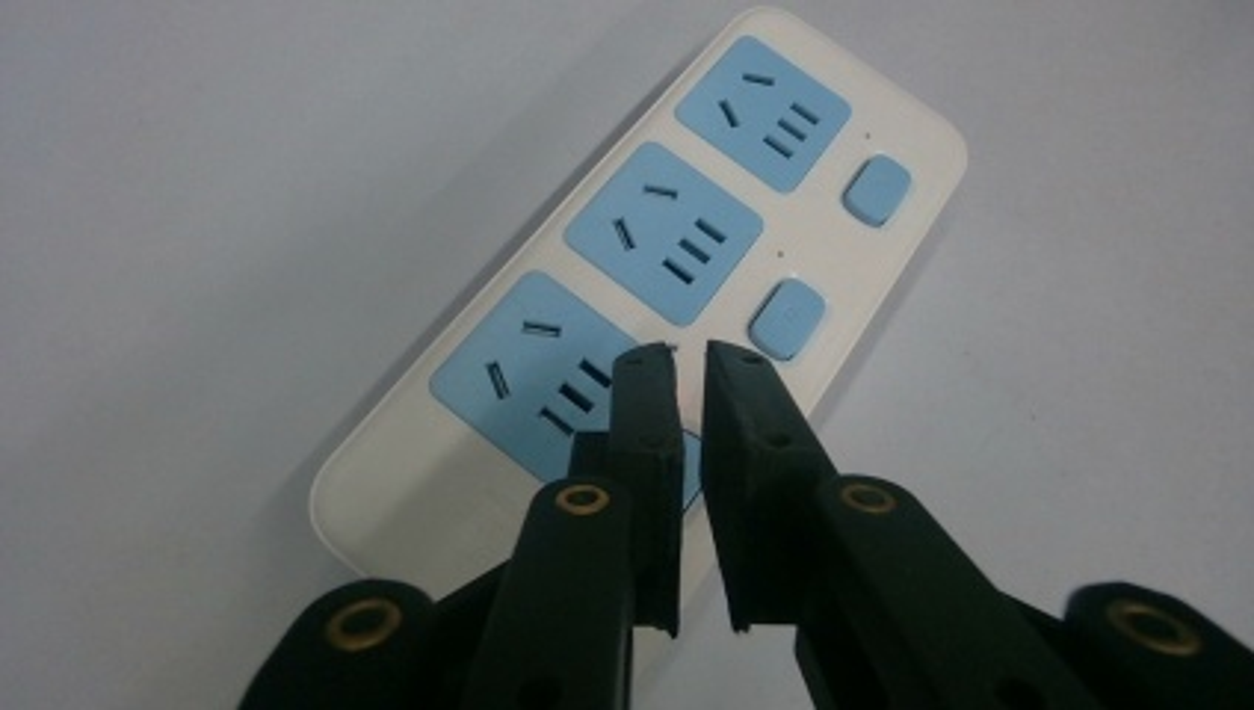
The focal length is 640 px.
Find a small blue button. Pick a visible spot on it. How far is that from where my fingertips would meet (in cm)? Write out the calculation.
Where the fingertips would meet: pixel (682, 398), depth ≈ 11.4 cm
Small blue button: pixel (791, 315), depth ≈ 14.0 cm
Ahead = object depth - fingertip depth = 14.0 - 11.4 = 2.6 cm
Right of the fingertips ≈ 2.6 cm
Down from the fingertips ≈ -1.6 cm
Distance = √(ahead² + right² + down²) = √(2.6² + 2.6² + (-1.6)²) = 4.0 cm
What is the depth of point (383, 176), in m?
0.170
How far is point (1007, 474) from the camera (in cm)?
16.8
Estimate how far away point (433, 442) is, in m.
0.124
